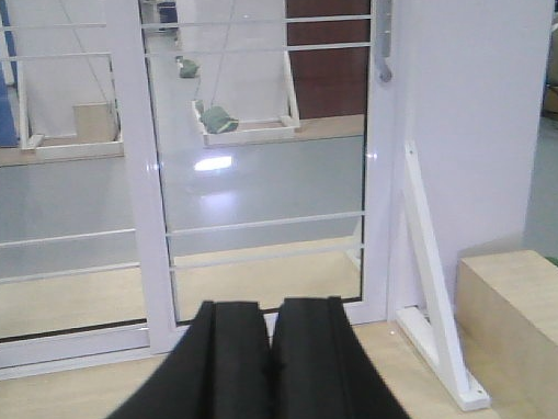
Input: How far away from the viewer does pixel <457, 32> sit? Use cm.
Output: 140
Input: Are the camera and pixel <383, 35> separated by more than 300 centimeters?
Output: No
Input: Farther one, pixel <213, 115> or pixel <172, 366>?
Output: pixel <213, 115>
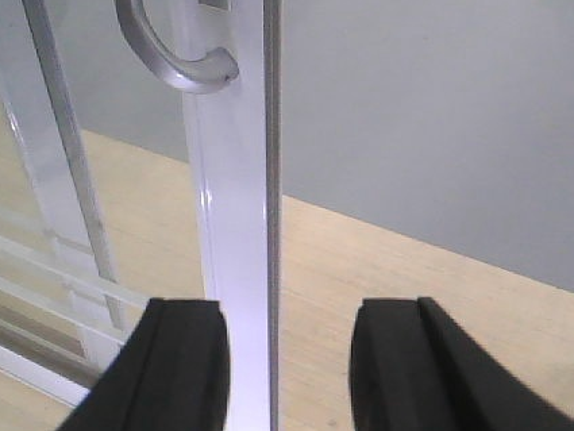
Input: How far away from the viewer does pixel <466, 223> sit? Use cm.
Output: 145
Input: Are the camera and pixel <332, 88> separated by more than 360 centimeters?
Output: No
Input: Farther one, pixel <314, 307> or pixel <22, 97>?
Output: pixel <314, 307>
